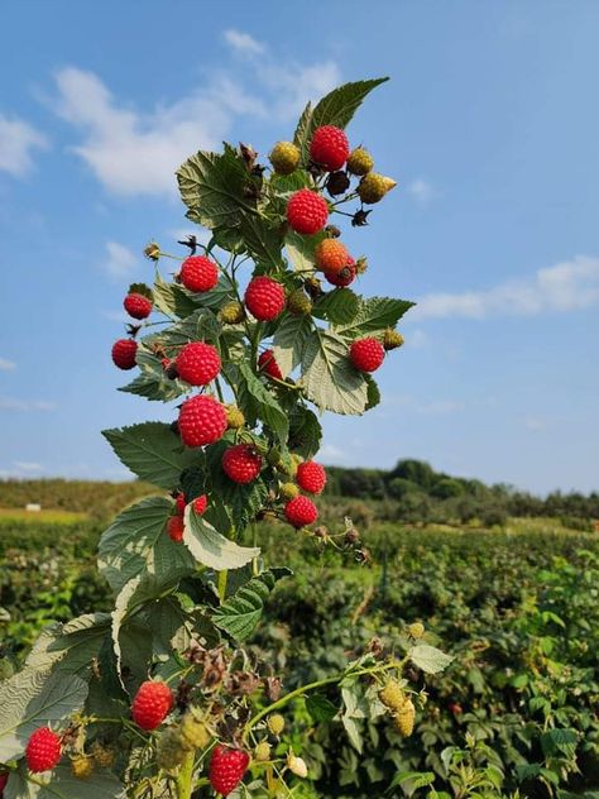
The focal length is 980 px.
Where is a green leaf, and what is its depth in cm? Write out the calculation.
Pixel: (142, 545)
Opposite edges: (101, 572), (172, 511)
Apparent size = sqrt((172 - 101)^2 + (572 - 511)^2) = 94 px
Physical size ≈ 4.1 cm
Distance = focal length * physical size / apparent size = 980 * 4.1 / 94 = 42.7 cm
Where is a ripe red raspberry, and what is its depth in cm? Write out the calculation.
Pixel: (201, 421)
Opposite edges: (190, 445), (212, 397)
Apparent size = sqrt((212 - 190)^2 + (445 - 397)^2) = 53 px
Physical size ≈ 2.2 cm
Distance = focal length * physical size / apparent size = 980 * 2.2 / 53 = 40.7 cm
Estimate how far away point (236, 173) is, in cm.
41.9
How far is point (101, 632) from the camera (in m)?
0.45
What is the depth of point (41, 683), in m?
0.43
